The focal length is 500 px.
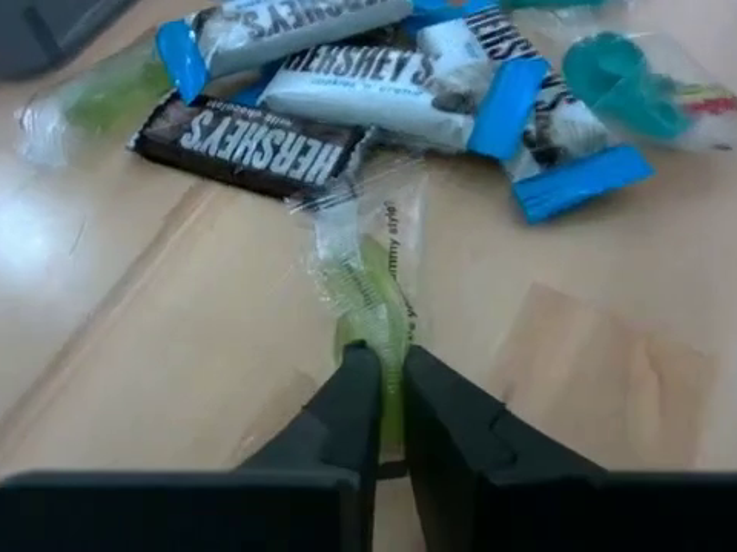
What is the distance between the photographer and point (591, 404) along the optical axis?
0.11 m

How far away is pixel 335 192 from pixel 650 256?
83 mm

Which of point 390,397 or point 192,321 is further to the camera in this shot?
point 192,321

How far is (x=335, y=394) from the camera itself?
0.08 m

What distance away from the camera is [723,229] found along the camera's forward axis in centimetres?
13.1

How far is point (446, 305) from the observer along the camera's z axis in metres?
0.12

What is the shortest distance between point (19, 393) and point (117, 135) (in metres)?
0.09

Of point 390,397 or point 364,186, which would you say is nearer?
point 390,397

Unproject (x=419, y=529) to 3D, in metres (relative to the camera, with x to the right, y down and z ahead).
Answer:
(0.010, 0.052, 0.101)

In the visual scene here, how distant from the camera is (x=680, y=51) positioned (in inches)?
6.52

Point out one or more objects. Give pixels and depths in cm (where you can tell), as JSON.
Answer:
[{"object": "clear wrapper", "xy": [370, 284]}, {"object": "dark bar", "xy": [251, 146], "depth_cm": 14.6}]

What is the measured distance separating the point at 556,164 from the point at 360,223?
0.06 meters

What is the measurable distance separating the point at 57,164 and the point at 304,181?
0.09 meters

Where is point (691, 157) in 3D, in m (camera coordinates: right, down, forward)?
(0.091, -0.033, 0.144)

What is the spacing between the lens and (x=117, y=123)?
0.538ft

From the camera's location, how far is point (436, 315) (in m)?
0.12

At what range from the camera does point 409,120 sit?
0.461 ft
